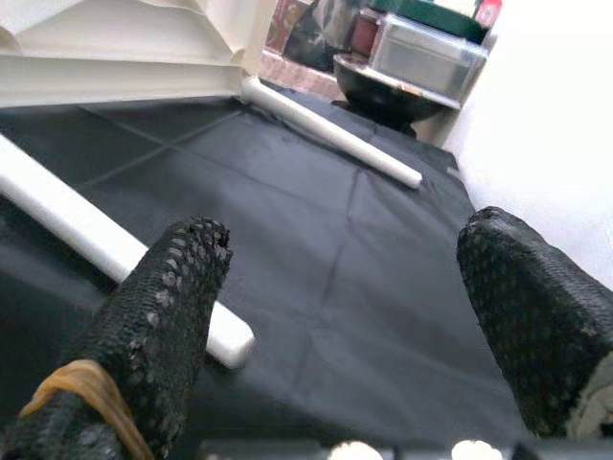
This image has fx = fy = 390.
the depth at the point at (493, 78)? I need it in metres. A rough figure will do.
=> 0.93 metres
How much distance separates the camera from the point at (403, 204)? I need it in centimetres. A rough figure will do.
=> 60 centimetres
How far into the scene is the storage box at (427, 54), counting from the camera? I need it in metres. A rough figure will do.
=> 0.99 metres
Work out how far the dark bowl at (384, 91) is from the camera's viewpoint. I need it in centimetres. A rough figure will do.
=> 106 centimetres
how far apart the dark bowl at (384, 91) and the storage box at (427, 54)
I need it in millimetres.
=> 139 millimetres
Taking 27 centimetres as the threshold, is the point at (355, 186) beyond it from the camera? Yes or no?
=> yes
